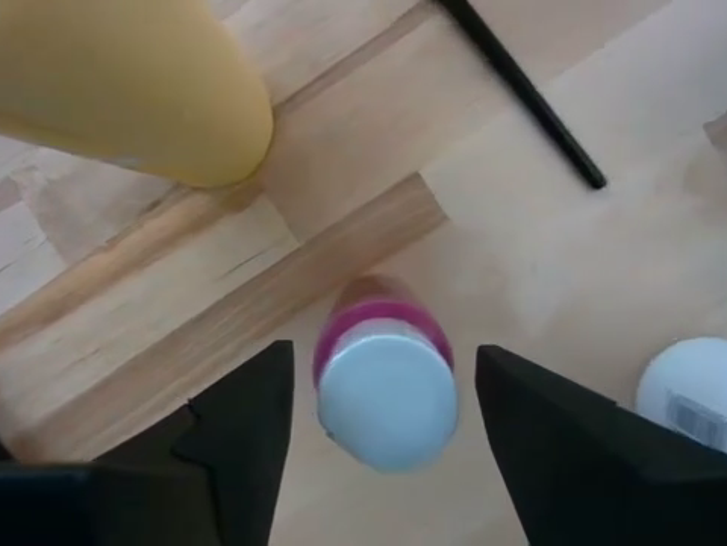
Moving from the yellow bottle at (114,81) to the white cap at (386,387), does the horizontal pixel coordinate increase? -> yes
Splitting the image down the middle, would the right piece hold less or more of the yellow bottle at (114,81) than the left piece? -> less
